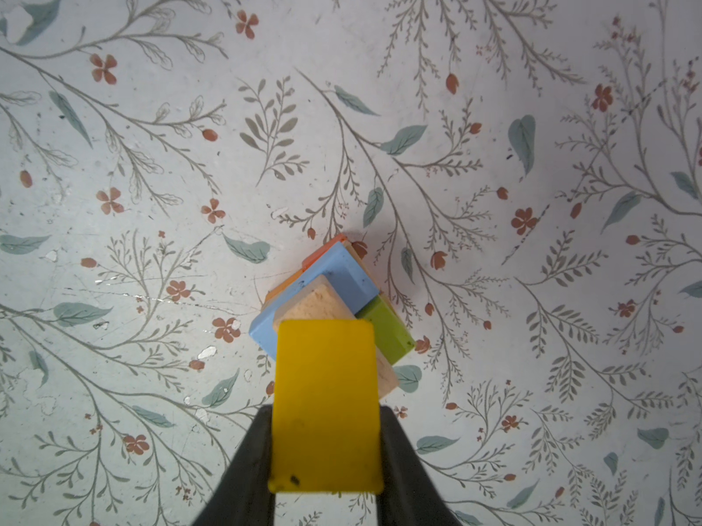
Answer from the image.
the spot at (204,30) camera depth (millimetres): 143
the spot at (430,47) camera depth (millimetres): 167
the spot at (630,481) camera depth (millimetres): 272
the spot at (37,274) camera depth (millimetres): 151
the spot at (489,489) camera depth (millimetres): 246
